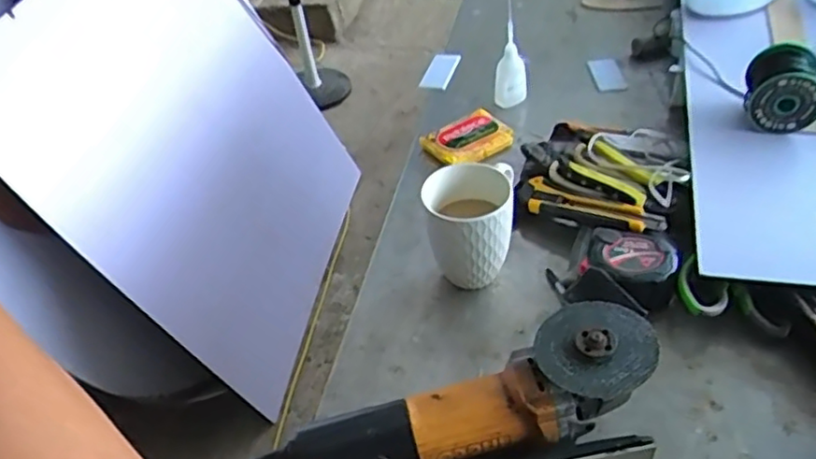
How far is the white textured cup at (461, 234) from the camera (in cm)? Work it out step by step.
Edge pixels: (467, 162), (467, 290)
True size ≈ 12.5 cm
Size in the image = 290 - 162 = 128 px
Focal length ≈ 660 px
Depth = focal length * true size / size in the image = 660 * 12.5 / 128 = 64.5 cm
